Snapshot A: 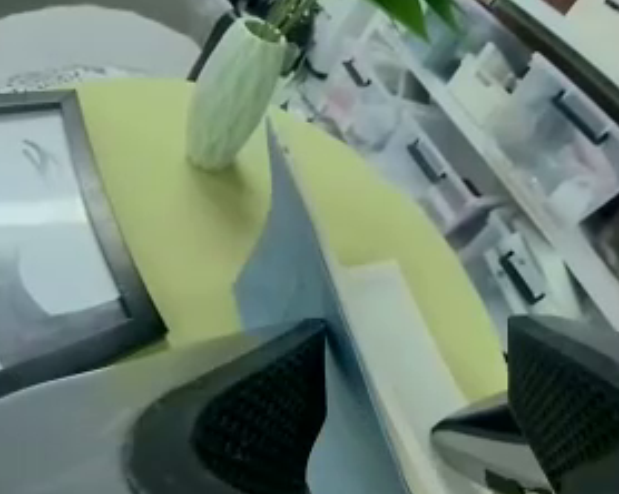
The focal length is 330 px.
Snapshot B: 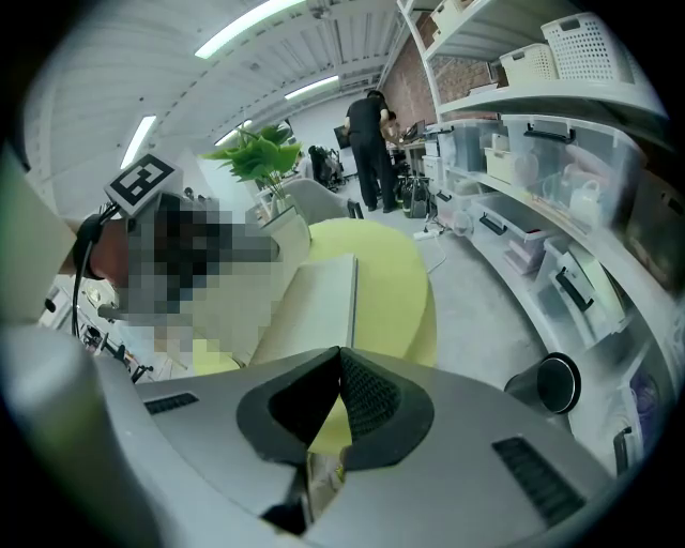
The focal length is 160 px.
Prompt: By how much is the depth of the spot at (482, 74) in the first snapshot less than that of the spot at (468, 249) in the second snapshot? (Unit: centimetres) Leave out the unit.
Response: 24

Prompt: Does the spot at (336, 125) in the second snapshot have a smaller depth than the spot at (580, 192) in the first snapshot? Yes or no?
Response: no

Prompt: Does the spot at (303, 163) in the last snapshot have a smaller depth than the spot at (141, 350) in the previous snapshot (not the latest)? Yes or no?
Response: no

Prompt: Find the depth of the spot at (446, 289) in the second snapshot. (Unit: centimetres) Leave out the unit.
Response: 91

